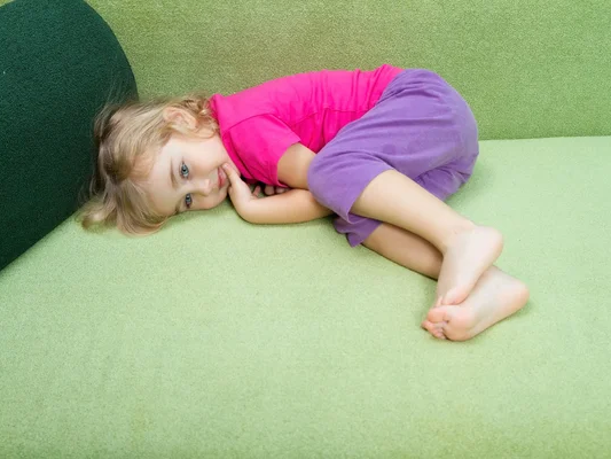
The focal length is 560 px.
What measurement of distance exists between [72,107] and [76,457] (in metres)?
0.65

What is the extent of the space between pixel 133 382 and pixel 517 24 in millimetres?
1102

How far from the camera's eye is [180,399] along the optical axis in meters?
0.79

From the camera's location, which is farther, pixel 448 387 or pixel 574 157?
pixel 574 157

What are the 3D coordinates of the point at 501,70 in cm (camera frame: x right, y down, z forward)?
(46, -37, 131)

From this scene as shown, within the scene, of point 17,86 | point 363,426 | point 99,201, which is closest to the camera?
point 363,426

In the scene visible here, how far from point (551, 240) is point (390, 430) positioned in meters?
0.49

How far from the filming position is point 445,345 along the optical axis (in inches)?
32.3

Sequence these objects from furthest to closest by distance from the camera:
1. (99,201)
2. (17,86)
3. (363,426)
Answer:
(99,201)
(17,86)
(363,426)

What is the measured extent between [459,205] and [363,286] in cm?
32

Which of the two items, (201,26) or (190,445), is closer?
(190,445)

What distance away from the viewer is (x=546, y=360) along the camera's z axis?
781 millimetres

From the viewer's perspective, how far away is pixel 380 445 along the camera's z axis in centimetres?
73

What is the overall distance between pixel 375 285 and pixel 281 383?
0.25m

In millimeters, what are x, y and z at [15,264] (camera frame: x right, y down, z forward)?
(-542, 65, 1056)

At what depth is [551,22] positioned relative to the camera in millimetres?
1264

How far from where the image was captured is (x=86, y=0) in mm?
1275

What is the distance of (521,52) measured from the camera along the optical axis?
1.29 metres

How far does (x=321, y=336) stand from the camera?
2.78 ft

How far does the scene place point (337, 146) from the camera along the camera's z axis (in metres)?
1.01

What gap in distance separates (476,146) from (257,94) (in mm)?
459

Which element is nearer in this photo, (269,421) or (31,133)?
(269,421)

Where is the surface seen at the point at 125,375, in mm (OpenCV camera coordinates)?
(-262, 213, 822)
